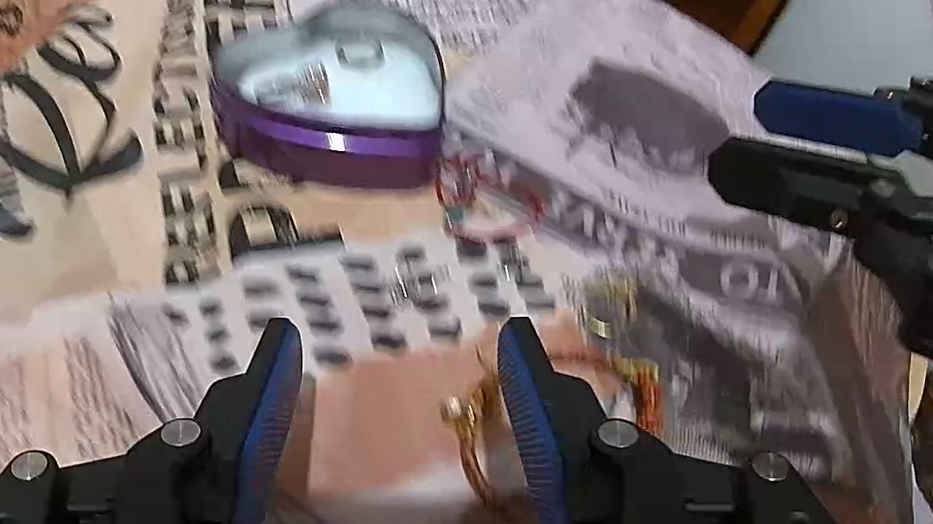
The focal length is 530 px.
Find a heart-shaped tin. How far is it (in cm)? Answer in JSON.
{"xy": [335, 96], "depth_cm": 21.4}
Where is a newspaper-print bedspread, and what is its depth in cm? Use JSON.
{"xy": [47, 260], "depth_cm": 18.6}
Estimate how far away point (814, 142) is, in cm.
13.4
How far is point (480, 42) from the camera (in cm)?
28.8
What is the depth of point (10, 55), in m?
0.384
